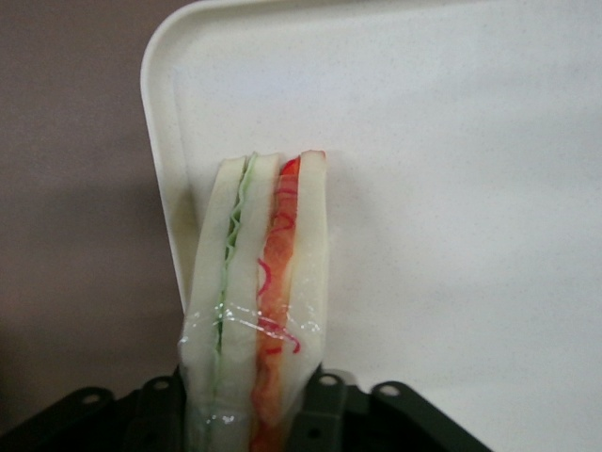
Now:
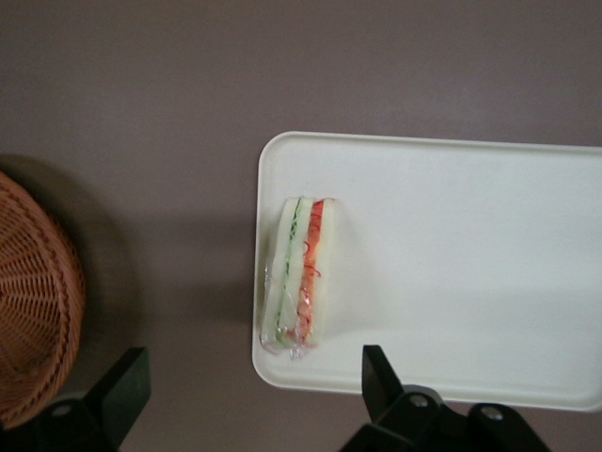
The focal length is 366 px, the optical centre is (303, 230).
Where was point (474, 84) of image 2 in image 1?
out of view
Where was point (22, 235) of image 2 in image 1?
out of view
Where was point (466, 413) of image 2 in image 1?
on the gripper
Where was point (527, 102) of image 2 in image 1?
out of view
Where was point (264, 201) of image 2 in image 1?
[178, 174]
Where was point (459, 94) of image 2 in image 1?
out of view
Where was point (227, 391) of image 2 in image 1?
out of view
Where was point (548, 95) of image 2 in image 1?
out of view
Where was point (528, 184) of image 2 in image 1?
out of view
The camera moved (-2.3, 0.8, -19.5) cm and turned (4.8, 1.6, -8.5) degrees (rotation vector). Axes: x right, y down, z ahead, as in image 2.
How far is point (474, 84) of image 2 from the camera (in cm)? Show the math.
Same point in image 1: out of view, so can't triangulate
Depth by eye: about 34.6 cm
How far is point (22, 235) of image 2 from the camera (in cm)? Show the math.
Same point in image 1: out of view, so can't triangulate
Depth by eye: about 37.5 cm
